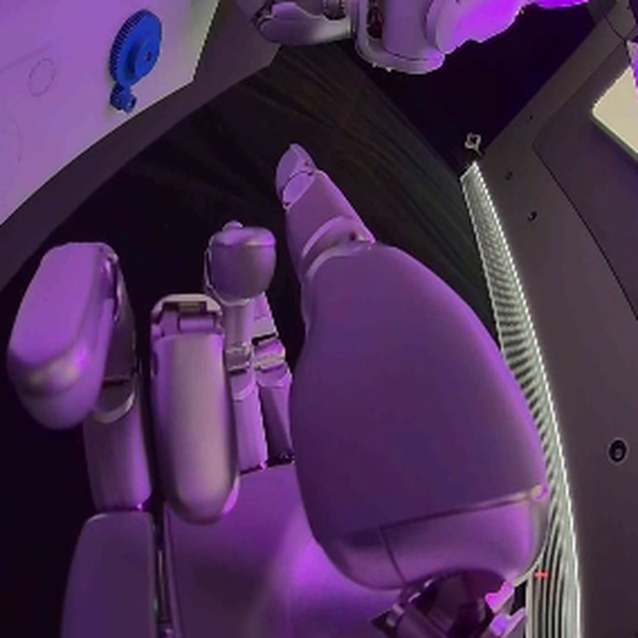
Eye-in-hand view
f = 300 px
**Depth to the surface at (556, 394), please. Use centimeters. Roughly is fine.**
119 cm

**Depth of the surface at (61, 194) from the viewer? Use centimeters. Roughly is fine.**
23 cm

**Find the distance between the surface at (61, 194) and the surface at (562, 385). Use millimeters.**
1750 mm

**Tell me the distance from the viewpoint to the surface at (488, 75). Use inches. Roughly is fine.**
83 in

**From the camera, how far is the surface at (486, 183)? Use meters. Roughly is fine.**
2.30 m

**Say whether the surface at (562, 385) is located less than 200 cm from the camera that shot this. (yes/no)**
yes

